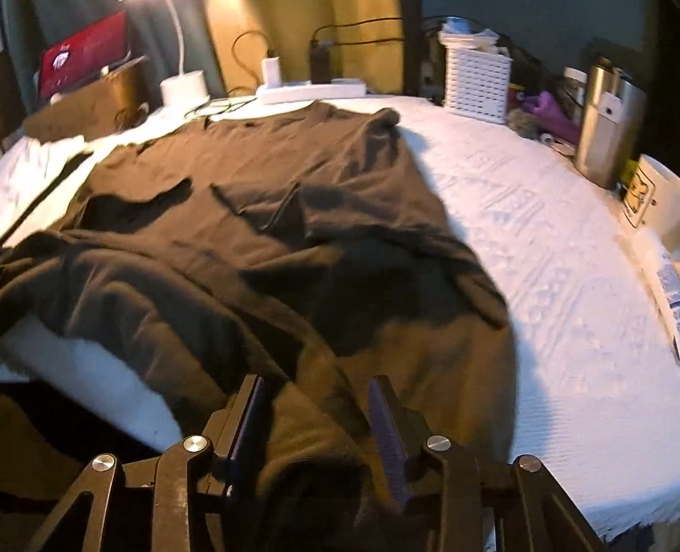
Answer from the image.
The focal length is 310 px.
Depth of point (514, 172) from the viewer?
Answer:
28.1 centimeters
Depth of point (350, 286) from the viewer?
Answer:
16.1 centimeters
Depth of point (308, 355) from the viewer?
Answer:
13.5 centimeters
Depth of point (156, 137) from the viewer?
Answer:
41.0 centimeters
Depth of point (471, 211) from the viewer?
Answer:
22.7 centimeters
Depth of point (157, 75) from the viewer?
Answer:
49.4 centimeters
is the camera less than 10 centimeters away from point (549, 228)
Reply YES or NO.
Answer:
NO
